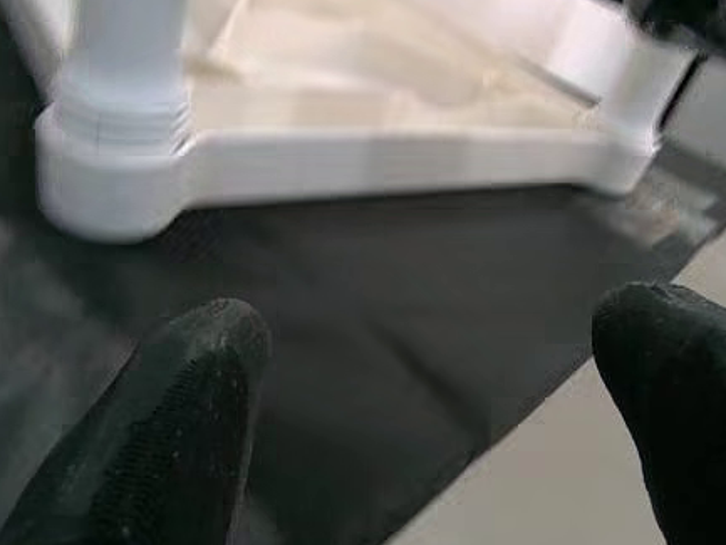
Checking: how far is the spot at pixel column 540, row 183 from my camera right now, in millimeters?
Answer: Maybe 448 mm.
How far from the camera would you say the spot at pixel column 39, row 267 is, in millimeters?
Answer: The spot at pixel column 39, row 267 sits about 238 mm away.
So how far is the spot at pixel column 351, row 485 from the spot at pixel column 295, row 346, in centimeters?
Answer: I'd say 5.8 cm.
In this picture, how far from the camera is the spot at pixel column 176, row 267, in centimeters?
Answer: The camera is 26.1 cm from the spot at pixel column 176, row 267.
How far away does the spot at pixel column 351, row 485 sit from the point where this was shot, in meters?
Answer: It's 0.209 m away.
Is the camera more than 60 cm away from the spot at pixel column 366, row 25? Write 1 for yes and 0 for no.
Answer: 0
